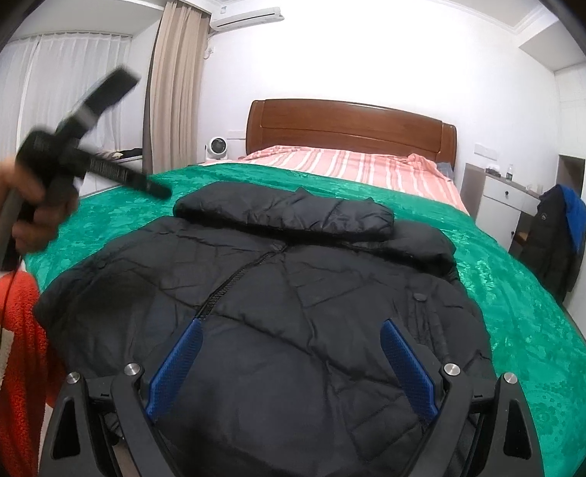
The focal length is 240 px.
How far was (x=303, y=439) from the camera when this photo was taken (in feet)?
0.327

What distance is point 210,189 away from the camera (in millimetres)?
434

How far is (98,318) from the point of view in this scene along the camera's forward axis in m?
0.147

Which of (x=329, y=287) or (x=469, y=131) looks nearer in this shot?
(x=329, y=287)

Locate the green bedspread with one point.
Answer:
(518, 304)

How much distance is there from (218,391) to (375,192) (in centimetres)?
98.6

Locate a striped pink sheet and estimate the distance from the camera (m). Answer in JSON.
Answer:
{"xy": [349, 161], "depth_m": 1.489}

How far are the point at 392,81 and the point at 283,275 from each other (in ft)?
6.827

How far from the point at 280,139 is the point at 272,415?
208.0 centimetres

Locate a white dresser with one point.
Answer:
[506, 204]

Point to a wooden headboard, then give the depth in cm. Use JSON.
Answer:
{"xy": [349, 127], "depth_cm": 173.9}

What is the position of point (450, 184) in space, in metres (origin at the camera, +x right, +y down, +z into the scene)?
(1.086, -0.389, 1.340)

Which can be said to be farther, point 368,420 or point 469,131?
point 469,131

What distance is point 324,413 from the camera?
116 millimetres

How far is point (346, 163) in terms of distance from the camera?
4.833 feet

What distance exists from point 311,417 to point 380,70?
7.322ft

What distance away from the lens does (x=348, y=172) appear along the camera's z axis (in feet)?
4.520

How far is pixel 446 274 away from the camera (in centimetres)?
28.8

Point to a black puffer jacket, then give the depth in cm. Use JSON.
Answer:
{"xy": [287, 297], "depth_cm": 20.5}

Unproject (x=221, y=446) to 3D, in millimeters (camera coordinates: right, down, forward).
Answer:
(-41, 117, 90)

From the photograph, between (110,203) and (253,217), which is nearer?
(253,217)

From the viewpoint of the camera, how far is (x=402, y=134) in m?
1.616
